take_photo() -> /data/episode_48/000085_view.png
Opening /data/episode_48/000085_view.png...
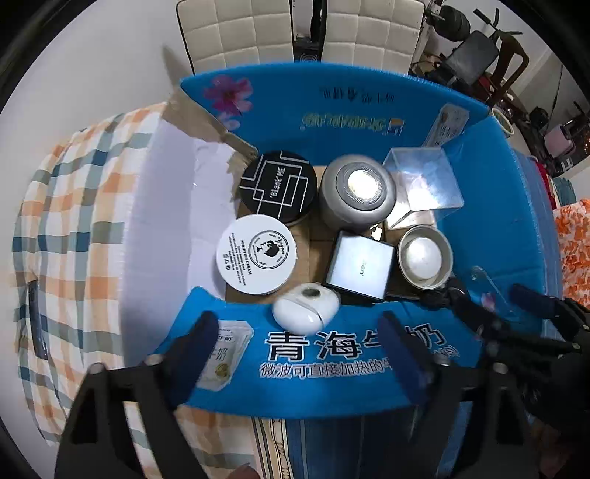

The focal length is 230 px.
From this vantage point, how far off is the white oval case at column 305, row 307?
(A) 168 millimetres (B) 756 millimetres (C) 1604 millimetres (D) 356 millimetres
(A)
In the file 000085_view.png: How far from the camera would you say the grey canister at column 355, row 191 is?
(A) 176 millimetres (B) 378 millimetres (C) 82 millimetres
(A)
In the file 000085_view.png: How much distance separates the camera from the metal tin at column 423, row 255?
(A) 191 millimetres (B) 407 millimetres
(A)
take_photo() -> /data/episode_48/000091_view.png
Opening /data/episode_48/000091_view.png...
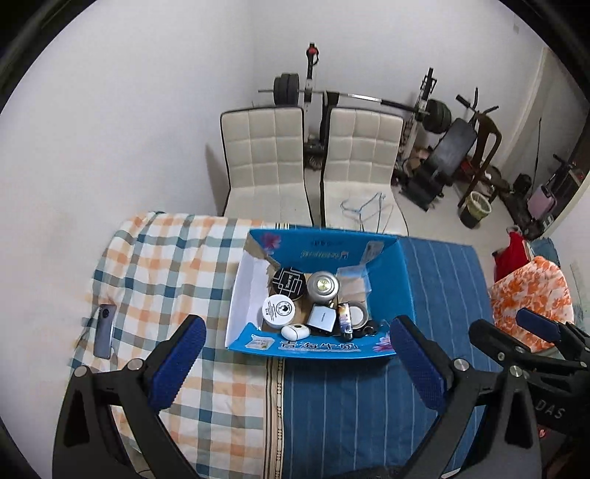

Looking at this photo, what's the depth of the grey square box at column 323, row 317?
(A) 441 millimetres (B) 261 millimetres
(A)
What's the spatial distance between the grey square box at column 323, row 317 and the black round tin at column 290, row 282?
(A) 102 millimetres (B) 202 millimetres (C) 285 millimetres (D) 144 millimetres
(A)
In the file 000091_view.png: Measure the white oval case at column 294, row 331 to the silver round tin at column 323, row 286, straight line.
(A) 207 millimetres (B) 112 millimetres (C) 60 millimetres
(B)
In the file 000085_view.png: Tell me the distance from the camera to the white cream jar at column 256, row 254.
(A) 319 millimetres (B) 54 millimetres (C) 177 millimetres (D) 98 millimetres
(C)
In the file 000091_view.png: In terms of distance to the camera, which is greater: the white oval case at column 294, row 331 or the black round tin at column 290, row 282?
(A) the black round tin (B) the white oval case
(A)
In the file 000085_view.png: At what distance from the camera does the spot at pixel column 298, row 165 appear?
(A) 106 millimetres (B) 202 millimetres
(B)
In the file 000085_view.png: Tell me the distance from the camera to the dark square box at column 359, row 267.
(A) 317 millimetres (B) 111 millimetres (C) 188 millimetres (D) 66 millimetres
(C)
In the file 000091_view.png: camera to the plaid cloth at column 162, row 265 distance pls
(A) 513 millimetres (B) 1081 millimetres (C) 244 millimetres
(A)
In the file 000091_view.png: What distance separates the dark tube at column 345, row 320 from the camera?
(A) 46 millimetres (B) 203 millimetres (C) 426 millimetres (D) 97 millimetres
(C)
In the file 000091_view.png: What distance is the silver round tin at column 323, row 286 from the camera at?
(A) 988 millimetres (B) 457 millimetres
(B)
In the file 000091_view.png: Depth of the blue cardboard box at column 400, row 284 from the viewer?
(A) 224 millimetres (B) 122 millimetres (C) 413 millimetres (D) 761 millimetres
(C)
